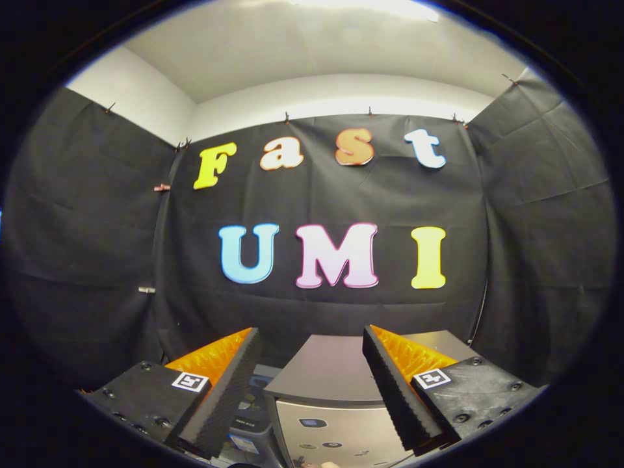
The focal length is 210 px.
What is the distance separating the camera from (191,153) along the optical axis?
122.2 centimetres

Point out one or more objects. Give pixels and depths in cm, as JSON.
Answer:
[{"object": "black cloth wall", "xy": [320, 195], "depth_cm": 96.1}]

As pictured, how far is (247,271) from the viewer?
37.31 inches

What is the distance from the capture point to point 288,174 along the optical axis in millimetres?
1020

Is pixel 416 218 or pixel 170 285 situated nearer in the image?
pixel 416 218

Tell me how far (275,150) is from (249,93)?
1439 mm

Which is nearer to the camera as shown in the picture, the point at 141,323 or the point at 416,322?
the point at 416,322

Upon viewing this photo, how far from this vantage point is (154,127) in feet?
4.497

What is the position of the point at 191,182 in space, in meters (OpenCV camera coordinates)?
(-0.751, -0.374, 1.148)

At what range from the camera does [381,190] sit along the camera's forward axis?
904 millimetres

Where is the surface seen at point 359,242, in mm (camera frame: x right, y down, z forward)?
(200, 41, 876)

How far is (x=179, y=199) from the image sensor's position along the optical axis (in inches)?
44.64

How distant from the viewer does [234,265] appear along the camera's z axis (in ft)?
3.169

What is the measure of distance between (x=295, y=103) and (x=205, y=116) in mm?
1064

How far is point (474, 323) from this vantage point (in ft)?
2.219

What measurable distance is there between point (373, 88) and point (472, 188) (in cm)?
141.2

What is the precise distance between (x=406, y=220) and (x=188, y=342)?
136.5 centimetres
